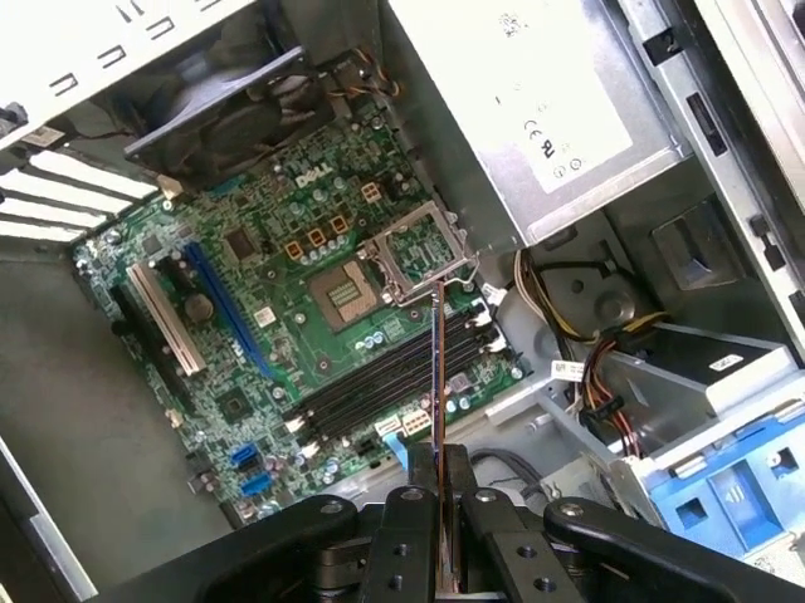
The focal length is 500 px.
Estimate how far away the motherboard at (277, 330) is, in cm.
35.7
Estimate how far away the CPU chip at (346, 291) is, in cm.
35.1
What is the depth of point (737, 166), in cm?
19.9
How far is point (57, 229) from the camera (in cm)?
32.0
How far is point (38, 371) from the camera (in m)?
0.278
